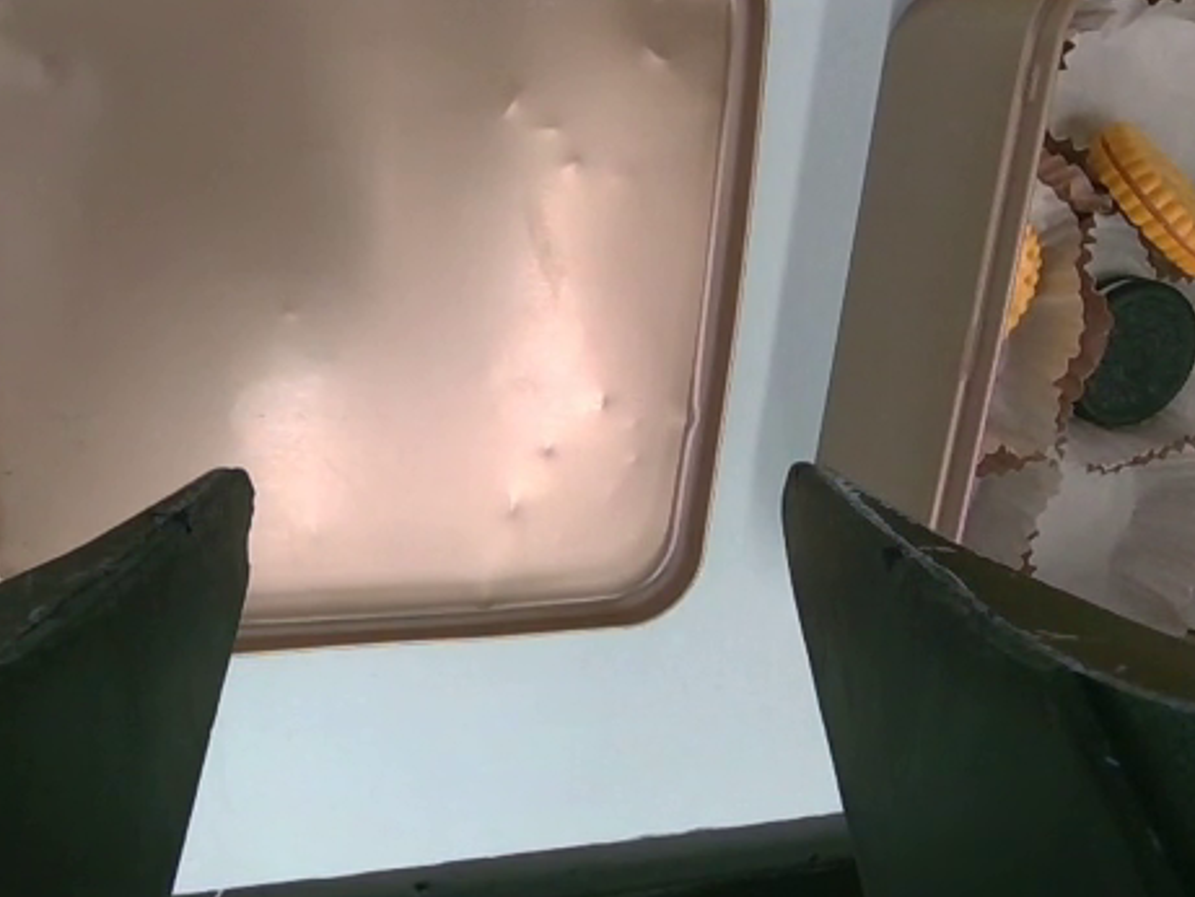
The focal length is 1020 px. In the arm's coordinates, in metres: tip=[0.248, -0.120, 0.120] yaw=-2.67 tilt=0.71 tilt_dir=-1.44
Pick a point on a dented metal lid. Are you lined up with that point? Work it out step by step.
Dented metal lid: pixel (338, 387)
Going straight down, the gripper lands at: (397, 347)
Error right in the picture ≈ -0.015 m
Error up in the picture ≈ -0.009 m
Picture right, in the arm's axes = (cos(yaw), sin(yaw)) = (cos(-2.67), sin(-2.67)) = (-0.891, -0.454)
Picture up, in the arm's axes = (-sin(yaw), cos(yaw)) = (0.454, -0.891)
Move = error right * picture right + error up * picture up = -0.015 * (-0.891, -0.454) + (-0.009) * (0.454, -0.891) = (0.009, 0.015) m
Goal = tip + move = (0.248, -0.120) + (0.009, 0.015) = (0.257, -0.105) m
Length of the move = sqrt(0.009^2 + 0.015^2) = 0.017 m
Lined up (within 0.02 m)? 0.017 < 0.02, so yes
